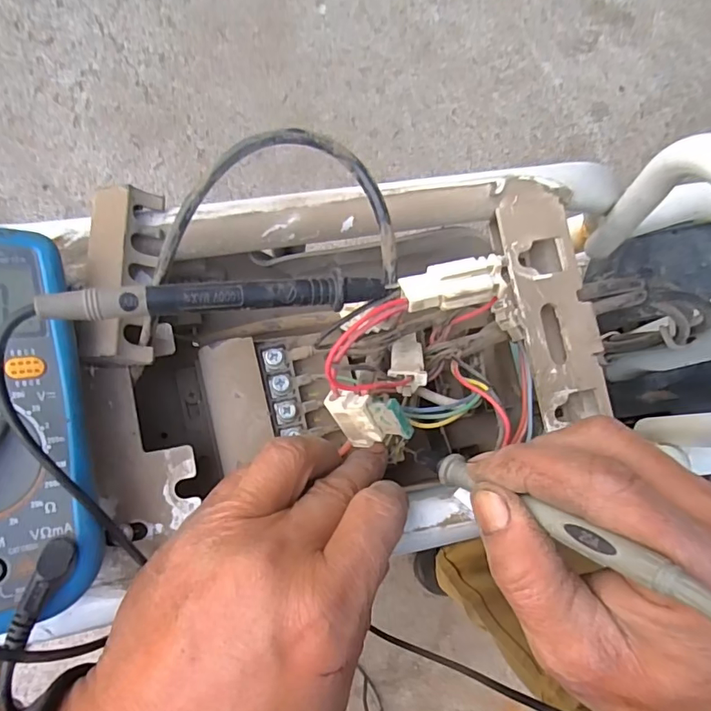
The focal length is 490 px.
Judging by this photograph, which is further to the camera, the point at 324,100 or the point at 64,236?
the point at 324,100

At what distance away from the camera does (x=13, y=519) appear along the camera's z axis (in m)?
0.149

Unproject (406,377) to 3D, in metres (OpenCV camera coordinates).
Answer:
(0.020, 0.010, 0.208)

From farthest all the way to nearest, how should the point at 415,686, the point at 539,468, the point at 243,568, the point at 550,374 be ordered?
the point at 415,686 > the point at 550,374 > the point at 539,468 > the point at 243,568

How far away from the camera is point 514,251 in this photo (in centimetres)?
25.0

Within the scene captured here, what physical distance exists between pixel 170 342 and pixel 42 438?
0.213 ft

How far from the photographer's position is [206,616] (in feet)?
0.451

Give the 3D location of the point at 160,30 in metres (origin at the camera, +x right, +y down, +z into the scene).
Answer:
(-0.274, -0.442, 0.725)

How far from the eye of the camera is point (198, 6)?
2.420 feet

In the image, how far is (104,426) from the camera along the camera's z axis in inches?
7.57

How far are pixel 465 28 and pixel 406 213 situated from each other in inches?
26.84

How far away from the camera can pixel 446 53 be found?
777 millimetres

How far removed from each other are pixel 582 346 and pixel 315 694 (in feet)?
0.635

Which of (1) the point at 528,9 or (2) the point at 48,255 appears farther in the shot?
(1) the point at 528,9

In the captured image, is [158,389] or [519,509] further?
[158,389]

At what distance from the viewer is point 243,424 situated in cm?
21.9

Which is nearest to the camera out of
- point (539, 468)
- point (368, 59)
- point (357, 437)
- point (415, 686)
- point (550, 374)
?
point (539, 468)

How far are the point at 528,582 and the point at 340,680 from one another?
0.069 m

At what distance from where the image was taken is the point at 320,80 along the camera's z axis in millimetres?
747

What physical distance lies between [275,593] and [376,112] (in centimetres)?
73.6

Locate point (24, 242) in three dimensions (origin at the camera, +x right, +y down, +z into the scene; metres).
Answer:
(-0.118, -0.039, 0.171)

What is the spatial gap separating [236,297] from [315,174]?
2.010ft

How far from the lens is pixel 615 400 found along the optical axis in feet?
1.539
